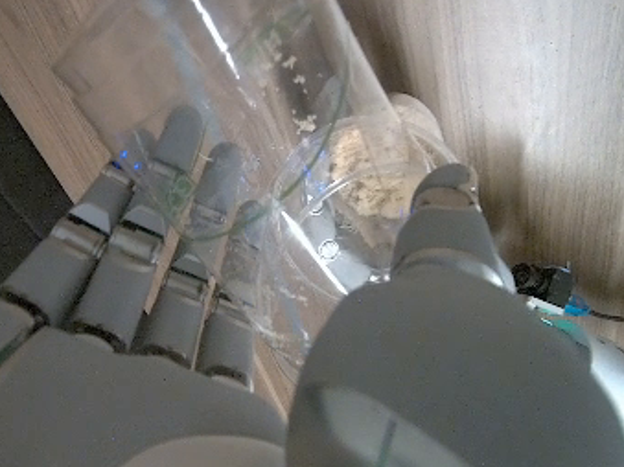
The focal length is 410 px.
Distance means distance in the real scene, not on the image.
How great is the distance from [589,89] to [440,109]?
0.320 ft

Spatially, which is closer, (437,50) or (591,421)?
(591,421)

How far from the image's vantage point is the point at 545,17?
13.74 inches

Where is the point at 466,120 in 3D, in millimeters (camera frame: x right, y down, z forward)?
(125, -88, 401)

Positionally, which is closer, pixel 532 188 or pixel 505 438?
pixel 505 438

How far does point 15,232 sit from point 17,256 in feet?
0.095

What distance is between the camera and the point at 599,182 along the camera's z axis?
41.8 centimetres

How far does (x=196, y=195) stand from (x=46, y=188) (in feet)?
1.734

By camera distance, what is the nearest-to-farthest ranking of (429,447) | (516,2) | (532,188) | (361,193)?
(429,447), (361,193), (516,2), (532,188)

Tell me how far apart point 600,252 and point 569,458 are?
469mm

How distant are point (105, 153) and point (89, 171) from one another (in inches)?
1.81

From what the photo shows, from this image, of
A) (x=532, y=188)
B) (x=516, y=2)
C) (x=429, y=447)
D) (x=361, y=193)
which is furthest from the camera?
(x=532, y=188)

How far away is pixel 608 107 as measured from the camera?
380mm

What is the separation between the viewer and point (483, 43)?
14.30 inches

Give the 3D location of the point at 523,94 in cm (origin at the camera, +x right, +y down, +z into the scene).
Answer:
(15.9, -10.0, 38.2)

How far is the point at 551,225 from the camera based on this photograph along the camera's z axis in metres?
0.451

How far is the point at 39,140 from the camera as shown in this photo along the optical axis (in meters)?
0.483

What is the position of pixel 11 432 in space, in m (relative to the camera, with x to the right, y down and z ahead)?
(-0.041, 0.025, 0.047)

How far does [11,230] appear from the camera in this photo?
1.470 feet

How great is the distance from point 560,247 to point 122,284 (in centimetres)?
45.9

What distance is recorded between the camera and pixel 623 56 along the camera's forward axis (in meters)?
0.359

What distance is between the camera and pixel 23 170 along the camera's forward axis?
0.474 meters

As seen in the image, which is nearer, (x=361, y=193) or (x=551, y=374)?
(x=551, y=374)
